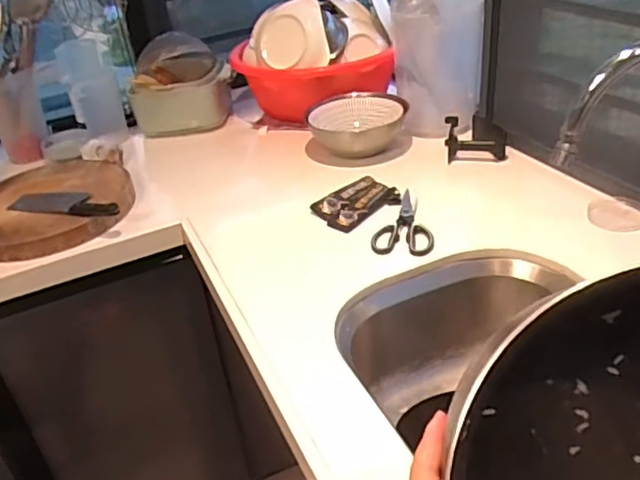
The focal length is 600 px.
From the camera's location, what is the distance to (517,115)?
1.251 meters

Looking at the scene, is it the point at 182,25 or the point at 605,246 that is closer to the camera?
the point at 605,246

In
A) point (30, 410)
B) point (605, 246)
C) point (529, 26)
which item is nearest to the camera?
point (605, 246)

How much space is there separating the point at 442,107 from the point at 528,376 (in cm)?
98.2

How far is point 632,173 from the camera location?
3.309 ft

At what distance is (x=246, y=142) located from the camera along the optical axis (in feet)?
5.120

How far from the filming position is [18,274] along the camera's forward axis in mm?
1064

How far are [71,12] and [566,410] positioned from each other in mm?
1460

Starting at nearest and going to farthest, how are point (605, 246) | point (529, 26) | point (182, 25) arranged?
point (605, 246), point (529, 26), point (182, 25)

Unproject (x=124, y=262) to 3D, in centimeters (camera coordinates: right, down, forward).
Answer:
(-37.1, 4.2, 112.5)

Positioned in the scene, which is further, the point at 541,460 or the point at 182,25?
the point at 182,25

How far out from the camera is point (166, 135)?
1468 millimetres

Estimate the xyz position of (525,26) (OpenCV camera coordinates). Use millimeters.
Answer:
(382, -398, 1153)

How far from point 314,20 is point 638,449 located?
1.127 m

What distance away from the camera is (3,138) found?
1.394 metres

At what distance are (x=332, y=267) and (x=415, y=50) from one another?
618mm

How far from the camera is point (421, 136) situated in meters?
1.352

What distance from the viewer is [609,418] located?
0.395m

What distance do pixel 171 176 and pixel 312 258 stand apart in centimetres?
43.3

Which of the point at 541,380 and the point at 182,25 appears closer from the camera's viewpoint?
the point at 541,380

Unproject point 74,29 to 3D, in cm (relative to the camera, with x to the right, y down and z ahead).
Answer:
(-61.9, -53.1, 147.9)

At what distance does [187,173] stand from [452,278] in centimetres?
84.1

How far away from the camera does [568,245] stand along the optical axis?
102.0 centimetres
